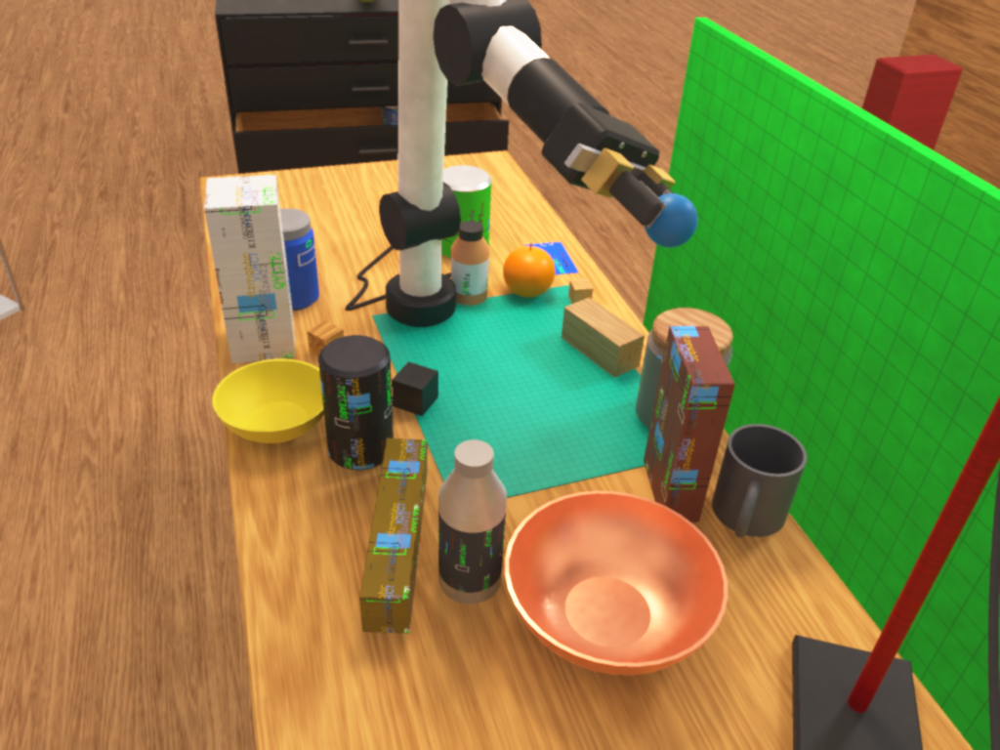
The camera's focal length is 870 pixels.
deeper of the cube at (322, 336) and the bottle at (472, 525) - the cube
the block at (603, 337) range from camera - 98.6 centimeters
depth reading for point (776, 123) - 130.0 centimeters
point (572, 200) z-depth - 289.5 centimeters
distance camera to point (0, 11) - 429.7 centimeters
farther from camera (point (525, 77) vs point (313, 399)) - point (313, 399)
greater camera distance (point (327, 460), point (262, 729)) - point (327, 460)
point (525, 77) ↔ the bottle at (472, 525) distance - 36.4 centimeters
